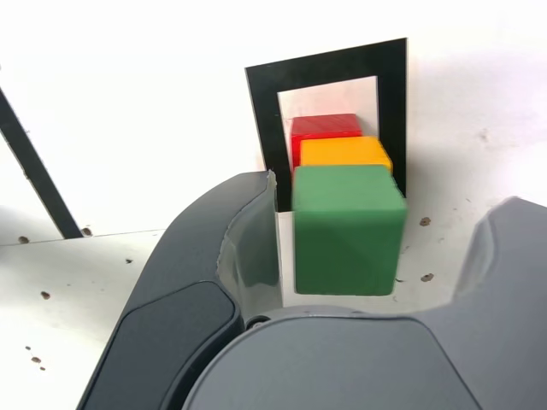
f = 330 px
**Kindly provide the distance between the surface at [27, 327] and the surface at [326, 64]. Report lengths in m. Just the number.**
0.401

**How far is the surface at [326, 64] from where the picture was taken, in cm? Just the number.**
20.3

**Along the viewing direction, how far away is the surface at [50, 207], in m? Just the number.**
0.275

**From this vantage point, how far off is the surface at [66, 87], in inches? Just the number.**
8.9

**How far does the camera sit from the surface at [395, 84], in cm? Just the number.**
20.6

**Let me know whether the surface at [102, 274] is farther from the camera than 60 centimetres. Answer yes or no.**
No.

